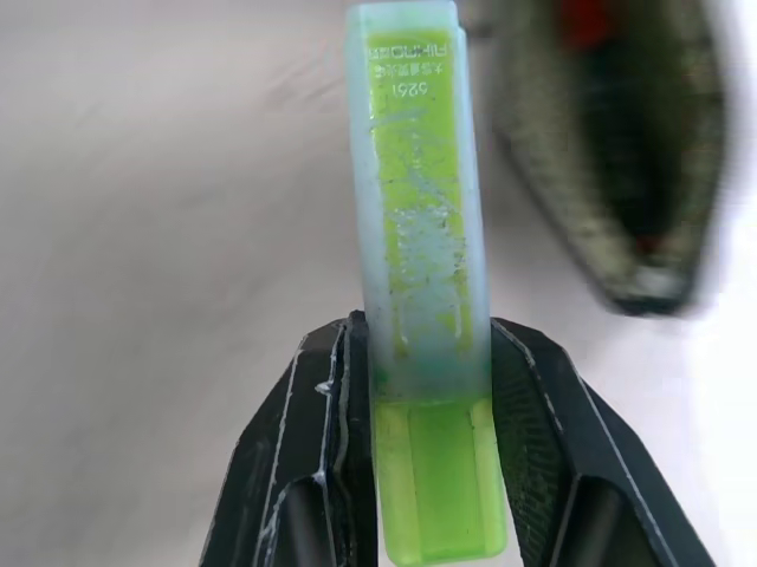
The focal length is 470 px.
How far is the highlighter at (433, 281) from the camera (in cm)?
8.4
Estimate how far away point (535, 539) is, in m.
0.067
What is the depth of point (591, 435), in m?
0.061
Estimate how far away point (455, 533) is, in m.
0.086
